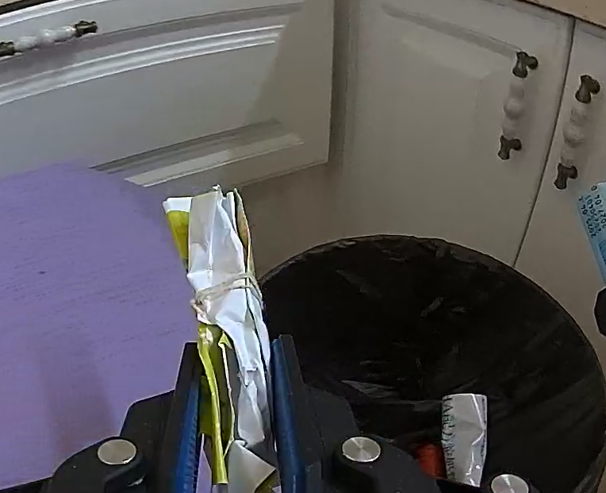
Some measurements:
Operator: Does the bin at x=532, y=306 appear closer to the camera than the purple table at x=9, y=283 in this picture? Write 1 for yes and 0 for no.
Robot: 0
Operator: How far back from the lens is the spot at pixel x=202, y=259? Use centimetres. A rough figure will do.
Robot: Roughly 13 centimetres from the viewpoint.
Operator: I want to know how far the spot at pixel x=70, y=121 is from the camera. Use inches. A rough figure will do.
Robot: Maybe 20 inches.
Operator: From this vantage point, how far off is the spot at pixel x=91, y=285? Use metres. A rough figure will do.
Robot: Roughly 0.23 metres.
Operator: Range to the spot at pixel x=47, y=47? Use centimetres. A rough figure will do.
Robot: About 42 centimetres from the camera.
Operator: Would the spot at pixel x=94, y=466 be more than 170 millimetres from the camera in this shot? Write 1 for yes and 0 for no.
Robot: 0
